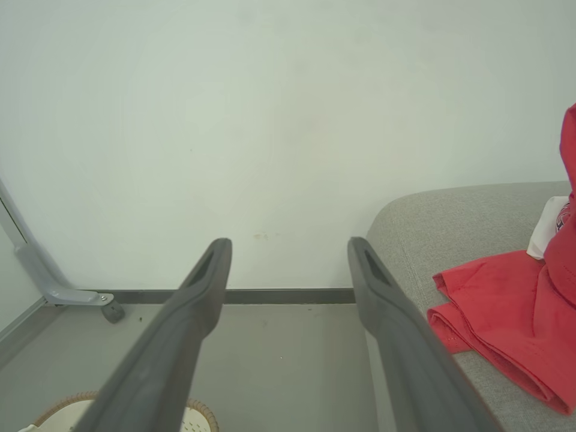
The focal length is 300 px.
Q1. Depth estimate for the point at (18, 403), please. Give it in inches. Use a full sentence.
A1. Relative to the camera, the point at (18, 403) sits at a depth of 23.8 in.

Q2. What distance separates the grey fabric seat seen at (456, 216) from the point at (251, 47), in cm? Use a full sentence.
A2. The point at (251, 47) lies at a distance from the grey fabric seat seen at (456, 216) of about 42.5 cm.

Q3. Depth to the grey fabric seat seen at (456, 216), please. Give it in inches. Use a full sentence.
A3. The grey fabric seat seen at (456, 216) appears at a camera distance of 15.3 in.

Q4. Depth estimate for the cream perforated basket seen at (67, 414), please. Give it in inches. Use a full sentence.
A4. The camera sees the cream perforated basket seen at (67, 414) at a depth of 17.2 in.

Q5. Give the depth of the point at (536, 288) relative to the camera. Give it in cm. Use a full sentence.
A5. The point at (536, 288) lies at roughly 24.0 cm from the camera.

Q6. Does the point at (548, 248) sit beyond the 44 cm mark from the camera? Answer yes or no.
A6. no

